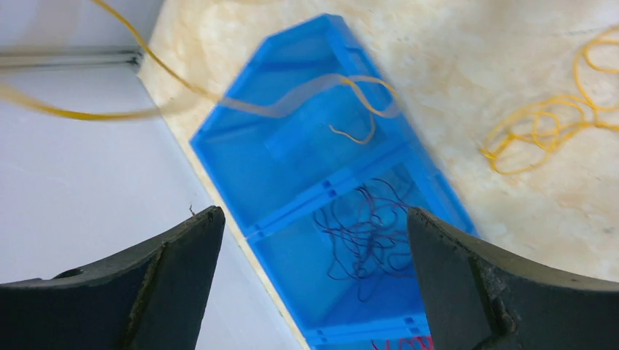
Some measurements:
- Would point (366, 333) be more than 20 inches from the camera in this shot?
A: No
B: Yes
- A
- If I drew a straight line from point (432, 251) to point (585, 73), how long would it be?
A: 6.1 inches
B: 9.8 inches
- B
- How far is point (366, 333) to point (523, 213)?
A: 3.7 inches
B: 8.1 inches
- B
- Tell me if point (432, 251) is nearer to the camera than 3 inches.
A: Yes
B: No
- B
- Say whether point (134, 335) sits closer to the lens than point (585, 73) does.
A: No
B: Yes
- B
- Estimate, in the real 3D scene, the distance from point (134, 335) to point (121, 56).
A: 60.6 inches
B: 30.4 inches
- B
